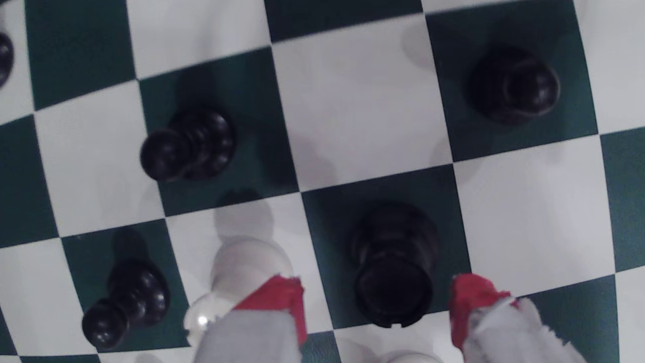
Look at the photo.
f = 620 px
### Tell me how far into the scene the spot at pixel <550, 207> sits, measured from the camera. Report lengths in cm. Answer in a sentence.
Measured from the camera, the spot at pixel <550, 207> is 14.3 centimetres away.

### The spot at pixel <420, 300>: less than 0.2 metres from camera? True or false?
True.

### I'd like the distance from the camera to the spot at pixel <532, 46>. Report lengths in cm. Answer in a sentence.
The z-distance from the camera to the spot at pixel <532, 46> is 13.8 centimetres.

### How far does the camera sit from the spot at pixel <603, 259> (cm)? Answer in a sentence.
From the lens, the spot at pixel <603, 259> is about 14.4 centimetres away.

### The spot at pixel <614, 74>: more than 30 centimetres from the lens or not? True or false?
False.

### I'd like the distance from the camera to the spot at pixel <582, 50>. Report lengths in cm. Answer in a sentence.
The camera sees the spot at pixel <582, 50> at a depth of 13.7 centimetres.

